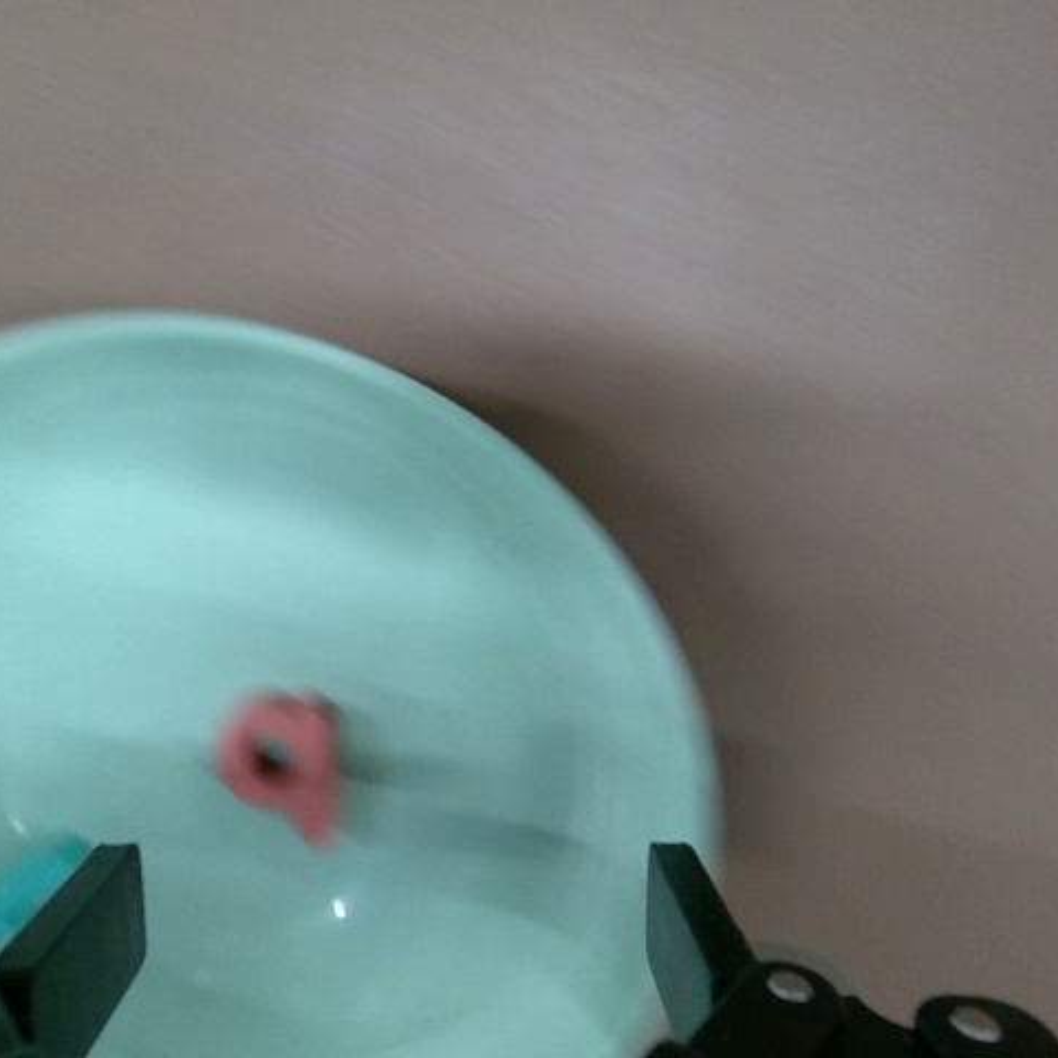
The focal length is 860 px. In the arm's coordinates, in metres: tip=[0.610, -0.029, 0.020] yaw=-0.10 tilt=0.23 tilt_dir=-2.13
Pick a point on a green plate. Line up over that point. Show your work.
Green plate: pixel (179, 486)
Spot straight below the gripper: (415, 791)
Offset right in the picture ≈ -0.046 m
Offset up in the picture ≈ 0.068 m
Picture right, in the arm's axes = (cos(yaw), sin(yaw)) = (cos(-0.10), sin(-0.10)) = (0.995, -0.100)
Picture up, in the arm's axes = (-sin(yaw), cos(yaw)) = (0.100, 0.995)
Move = offset right × picture right + offset up × picture up = -0.046 × (0.995, -0.100) + 0.068 × (0.100, 0.995) = (-0.039, 0.072) m
Target = tip + move = (0.610, -0.029) + (-0.039, 0.072) = (0.571, 0.043) m
Distance to move = √((-0.039)² + 0.072²) = 0.082 m
Lined up already (within 0.02 m)? 0.082 ≥ 0.02, so no
